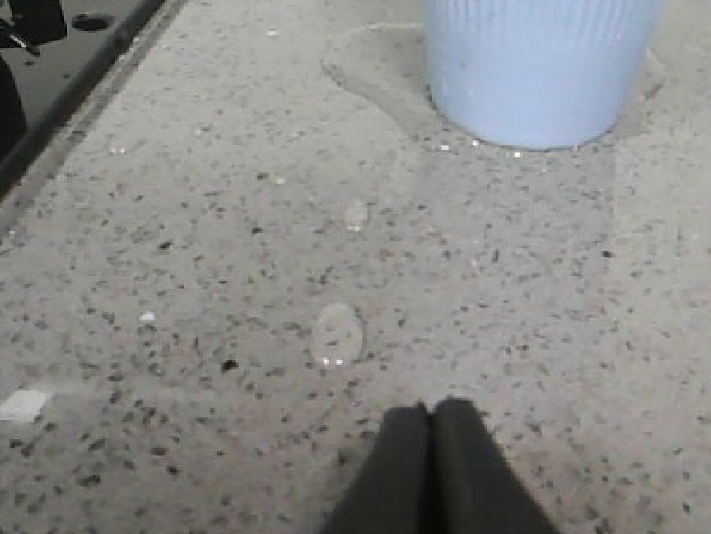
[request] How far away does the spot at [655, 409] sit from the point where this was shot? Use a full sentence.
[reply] The spot at [655, 409] appears at a camera distance of 17.1 cm.
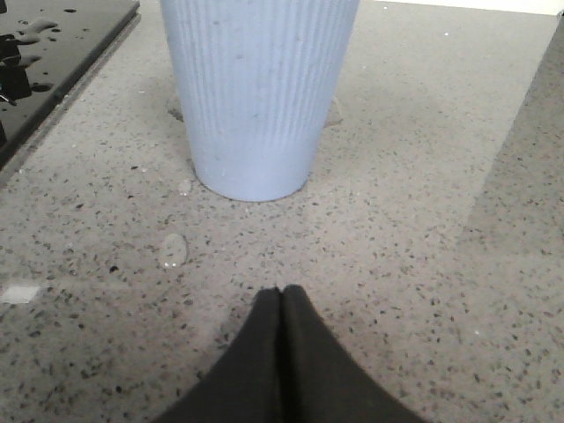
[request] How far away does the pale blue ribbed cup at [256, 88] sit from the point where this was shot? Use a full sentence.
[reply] The pale blue ribbed cup at [256, 88] appears at a camera distance of 15.7 cm.
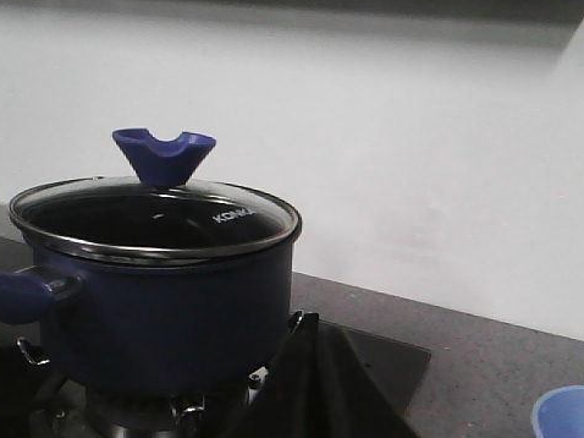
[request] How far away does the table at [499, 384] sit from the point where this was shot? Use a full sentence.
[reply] The table at [499, 384] appears at a camera distance of 49.7 cm.
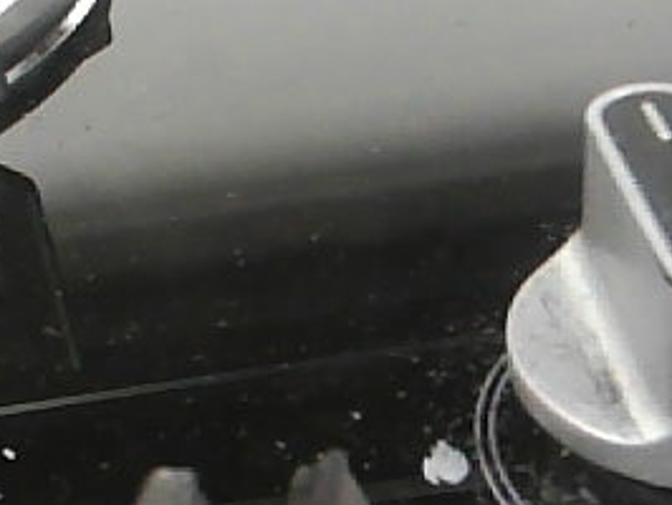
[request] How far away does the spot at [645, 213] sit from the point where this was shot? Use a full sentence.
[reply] The spot at [645, 213] appears at a camera distance of 14.1 cm.
